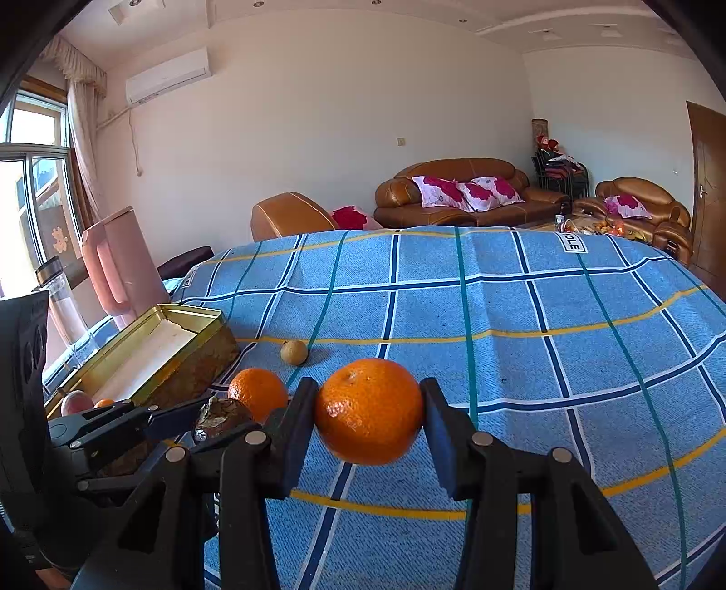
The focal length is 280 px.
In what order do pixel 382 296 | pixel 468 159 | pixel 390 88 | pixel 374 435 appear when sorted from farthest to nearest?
1. pixel 468 159
2. pixel 390 88
3. pixel 382 296
4. pixel 374 435

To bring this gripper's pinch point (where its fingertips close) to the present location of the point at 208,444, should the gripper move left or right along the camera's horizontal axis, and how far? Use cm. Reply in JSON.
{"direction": "left", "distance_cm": 7.6}

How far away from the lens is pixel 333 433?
9.5cm

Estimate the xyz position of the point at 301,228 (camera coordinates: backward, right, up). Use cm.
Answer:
(-123.0, -30.1, 38.9)

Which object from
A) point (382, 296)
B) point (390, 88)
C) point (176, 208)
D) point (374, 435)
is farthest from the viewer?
point (390, 88)

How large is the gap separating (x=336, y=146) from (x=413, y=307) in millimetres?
2534

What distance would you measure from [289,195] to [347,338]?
137.5 cm

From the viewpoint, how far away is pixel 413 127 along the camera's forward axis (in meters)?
2.440

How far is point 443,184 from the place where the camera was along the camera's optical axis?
2.202 meters

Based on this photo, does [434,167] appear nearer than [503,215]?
No

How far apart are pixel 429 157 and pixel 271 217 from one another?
2.166m

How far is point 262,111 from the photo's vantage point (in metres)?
1.862

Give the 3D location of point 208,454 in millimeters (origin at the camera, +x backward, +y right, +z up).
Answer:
(-69, -50, -45)

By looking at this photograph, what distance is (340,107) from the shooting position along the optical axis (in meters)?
2.103

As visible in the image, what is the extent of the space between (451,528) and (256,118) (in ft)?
8.919

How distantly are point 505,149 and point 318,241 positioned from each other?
12.533 feet

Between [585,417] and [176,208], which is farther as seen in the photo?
[176,208]

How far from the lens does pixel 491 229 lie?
12.66 inches

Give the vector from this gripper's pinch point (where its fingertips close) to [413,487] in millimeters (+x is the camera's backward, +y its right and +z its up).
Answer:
(-9, 26, -66)

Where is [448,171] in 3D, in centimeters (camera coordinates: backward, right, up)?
(-251.0, 84.2, 144.5)

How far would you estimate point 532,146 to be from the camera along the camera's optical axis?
3.101 m

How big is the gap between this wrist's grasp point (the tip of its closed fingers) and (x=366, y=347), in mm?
131

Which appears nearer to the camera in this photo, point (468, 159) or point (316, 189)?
point (316, 189)

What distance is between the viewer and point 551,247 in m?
0.276

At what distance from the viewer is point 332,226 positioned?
4.109 feet

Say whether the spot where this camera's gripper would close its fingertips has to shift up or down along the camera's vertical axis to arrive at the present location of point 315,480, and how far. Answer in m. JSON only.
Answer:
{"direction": "down", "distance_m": 0.070}

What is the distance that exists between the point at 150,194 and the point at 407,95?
2.681 m
